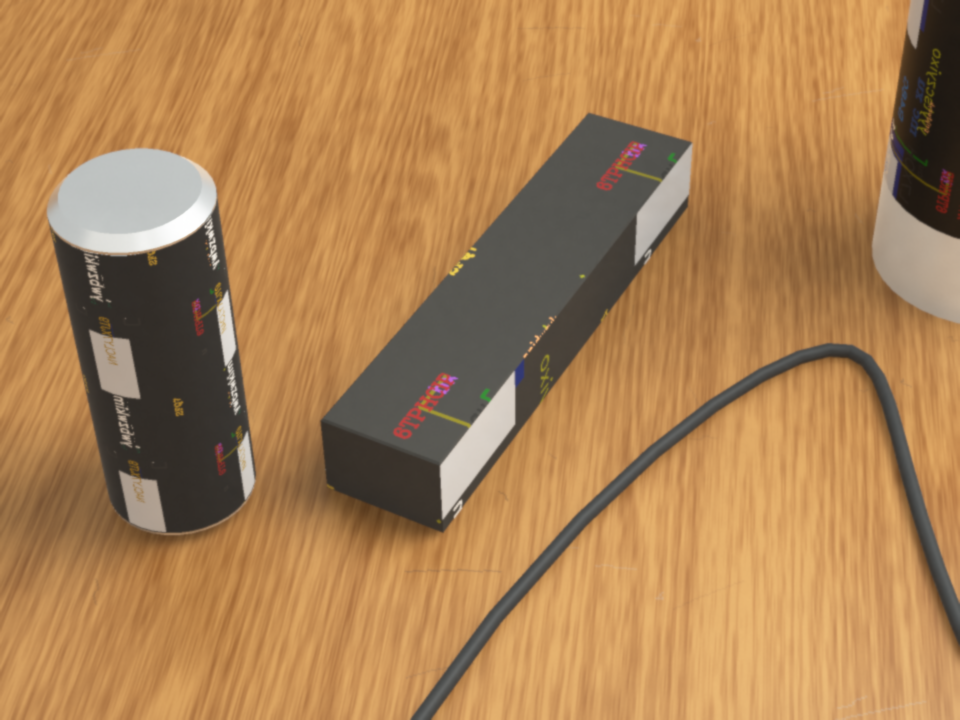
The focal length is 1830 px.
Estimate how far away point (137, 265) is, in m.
0.56
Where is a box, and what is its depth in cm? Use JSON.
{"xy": [505, 323], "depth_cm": 67.5}
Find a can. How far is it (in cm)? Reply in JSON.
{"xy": [155, 337], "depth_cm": 58.0}
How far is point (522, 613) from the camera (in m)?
0.62
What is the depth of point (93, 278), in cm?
56.6
